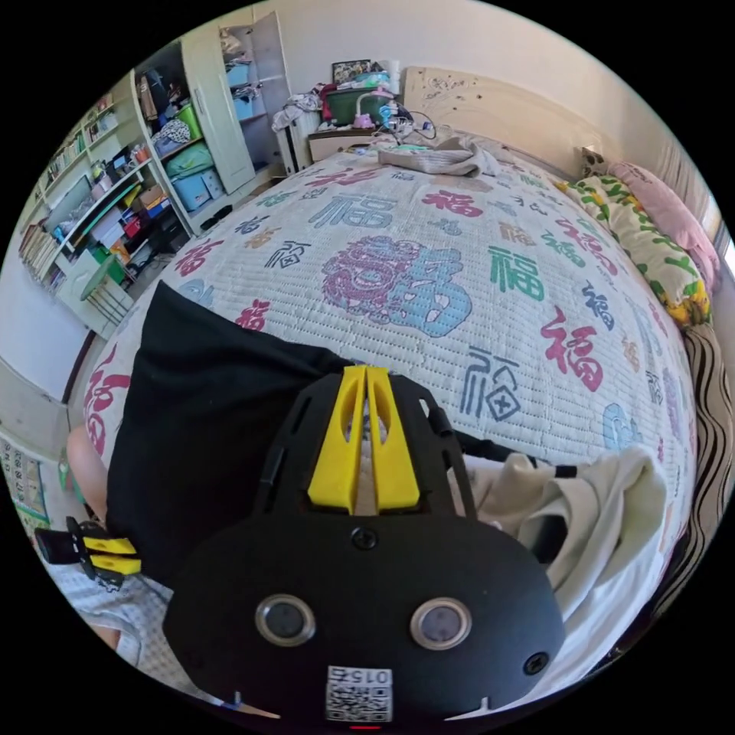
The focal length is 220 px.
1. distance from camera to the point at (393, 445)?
It's about 74 millimeters away.
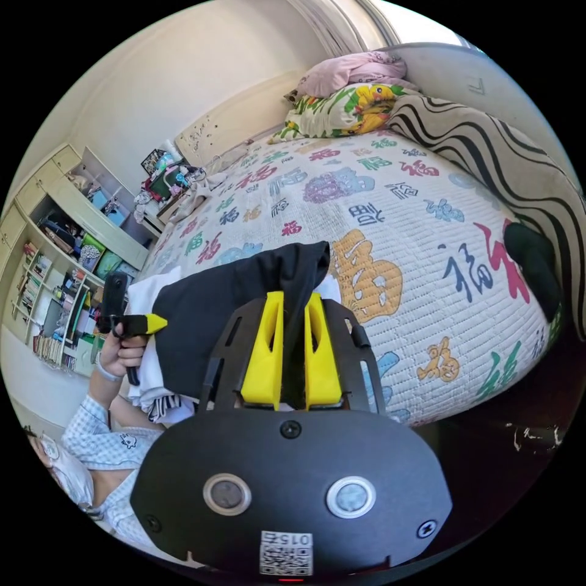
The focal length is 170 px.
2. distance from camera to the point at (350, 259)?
It's about 321 millimeters away.
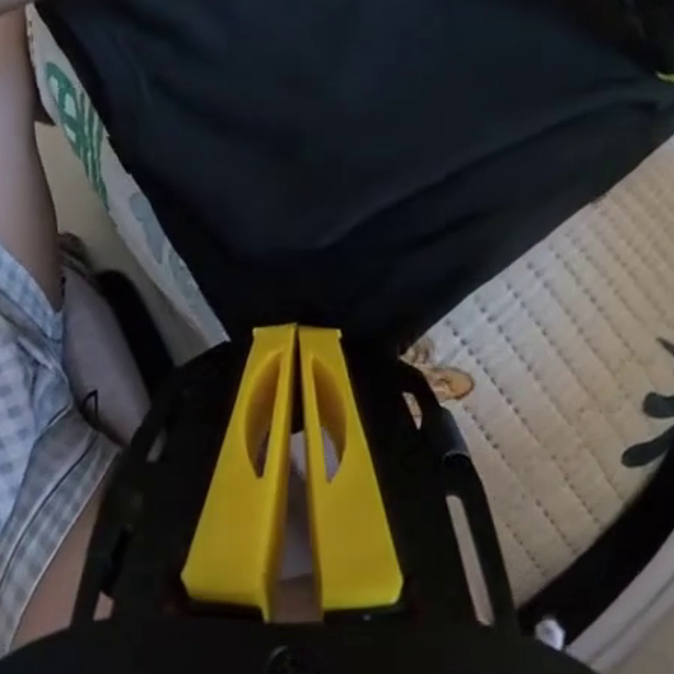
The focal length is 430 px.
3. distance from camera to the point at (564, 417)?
It's about 188 millimeters away.
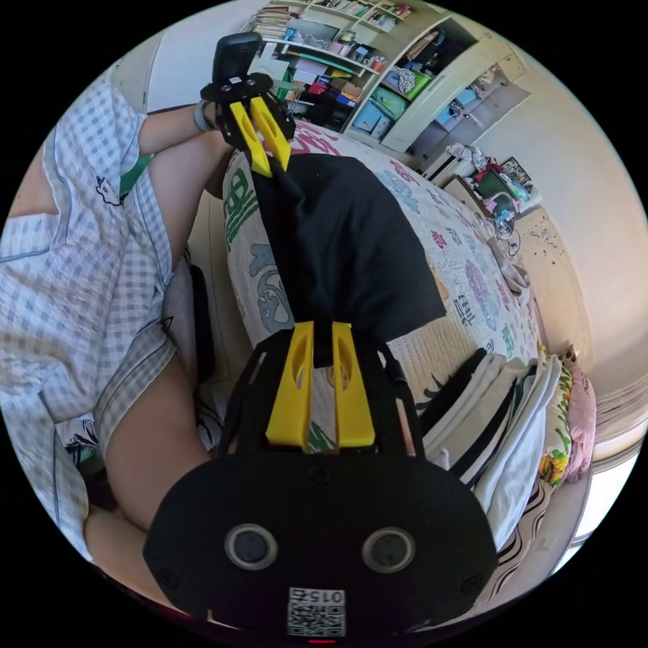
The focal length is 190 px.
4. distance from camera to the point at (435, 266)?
It's about 375 millimeters away.
